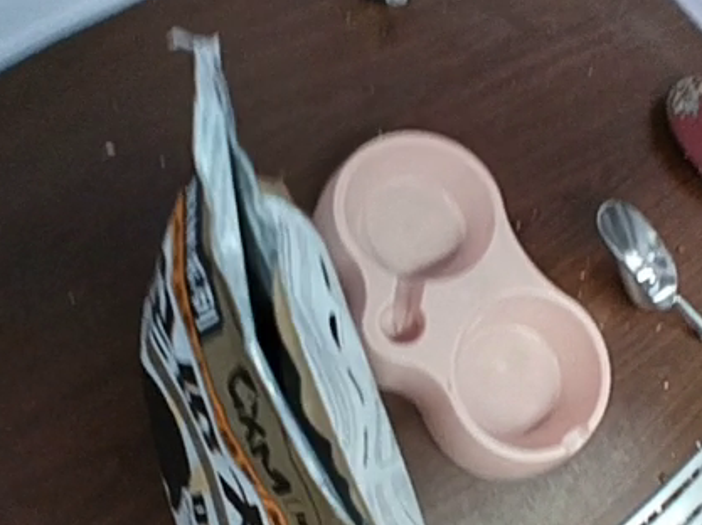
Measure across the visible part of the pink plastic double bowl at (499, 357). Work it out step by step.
Actual size ≈ 28.7 cm
Opposite edges: (351, 159), (563, 462)
Apparent size = √((563 - 351)² + (462 - 159)²) = 370 px
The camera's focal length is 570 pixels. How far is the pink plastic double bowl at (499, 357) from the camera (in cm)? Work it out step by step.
Depth = focal length · actual size / apparent size = 570 · 28.7 / 370 = 44.2 cm
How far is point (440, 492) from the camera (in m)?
0.425
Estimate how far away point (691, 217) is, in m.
0.552
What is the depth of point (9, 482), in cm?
36.2
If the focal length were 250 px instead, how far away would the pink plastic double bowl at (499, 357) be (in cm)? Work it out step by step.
Depth = focal length · actual size / apparent size = 250 · 28.7 / 370 = 19.4 cm
